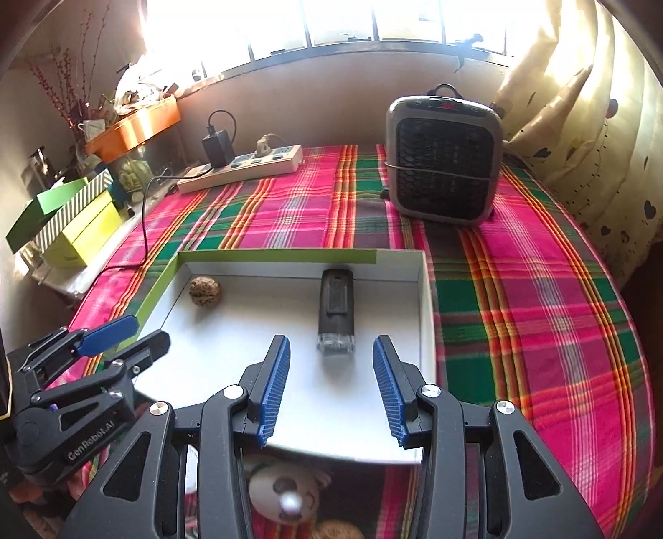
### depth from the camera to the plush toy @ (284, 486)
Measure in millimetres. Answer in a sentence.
Looking through the camera, the plush toy @ (284, 486) is about 99 millimetres away.

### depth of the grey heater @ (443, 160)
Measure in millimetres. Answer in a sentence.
Looking through the camera, the grey heater @ (443, 160) is about 209 millimetres away.

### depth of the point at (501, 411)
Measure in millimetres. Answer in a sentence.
Looking through the camera, the point at (501, 411) is about 60 millimetres away.

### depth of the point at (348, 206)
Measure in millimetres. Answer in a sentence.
Looking through the camera, the point at (348, 206) is about 308 millimetres away.

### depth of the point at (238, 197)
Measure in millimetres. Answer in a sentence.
Looking through the camera, the point at (238, 197) is about 374 millimetres away.

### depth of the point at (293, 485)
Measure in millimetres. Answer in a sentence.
Looking through the camera, the point at (293, 485) is about 100 millimetres away.

